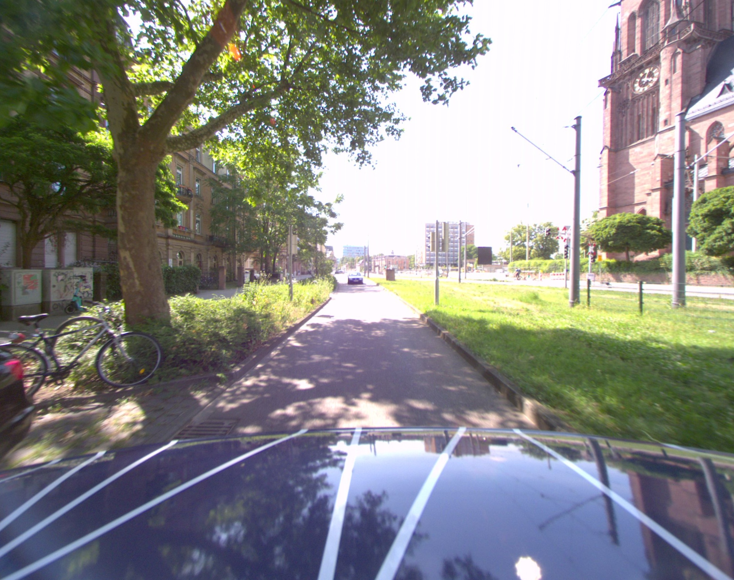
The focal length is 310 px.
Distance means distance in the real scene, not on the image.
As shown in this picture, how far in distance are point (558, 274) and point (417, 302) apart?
38.8 metres

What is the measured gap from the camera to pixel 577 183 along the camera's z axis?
11726mm

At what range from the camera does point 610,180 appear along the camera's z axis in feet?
162

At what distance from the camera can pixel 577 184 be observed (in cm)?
1176

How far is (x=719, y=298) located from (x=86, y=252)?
3643 cm

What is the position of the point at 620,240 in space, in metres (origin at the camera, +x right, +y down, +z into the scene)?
(26.30, -5.17, 32.51)

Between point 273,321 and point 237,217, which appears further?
point 237,217

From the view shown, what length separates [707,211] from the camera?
79.6 ft

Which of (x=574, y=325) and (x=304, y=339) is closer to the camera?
(x=304, y=339)

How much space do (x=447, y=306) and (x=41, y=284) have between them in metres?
13.5

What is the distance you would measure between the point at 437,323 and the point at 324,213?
103 ft

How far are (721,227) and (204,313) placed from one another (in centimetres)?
3385

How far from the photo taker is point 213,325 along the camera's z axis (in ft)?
17.8

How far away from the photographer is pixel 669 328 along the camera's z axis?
8.38m

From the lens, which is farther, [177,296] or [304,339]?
[177,296]

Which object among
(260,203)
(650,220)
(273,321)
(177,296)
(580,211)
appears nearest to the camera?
(273,321)

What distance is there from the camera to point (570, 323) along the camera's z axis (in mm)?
9194

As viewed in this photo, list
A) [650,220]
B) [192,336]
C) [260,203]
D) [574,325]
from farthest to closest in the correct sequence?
[650,220] > [260,203] > [574,325] > [192,336]

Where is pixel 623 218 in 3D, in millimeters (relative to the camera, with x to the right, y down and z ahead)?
(27443, -7773, 33481)

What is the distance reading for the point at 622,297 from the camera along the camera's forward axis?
707 inches

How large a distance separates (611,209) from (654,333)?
54813 mm

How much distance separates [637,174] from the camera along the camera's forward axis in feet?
154

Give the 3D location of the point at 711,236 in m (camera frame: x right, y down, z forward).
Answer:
(25.73, -4.02, 23.56)
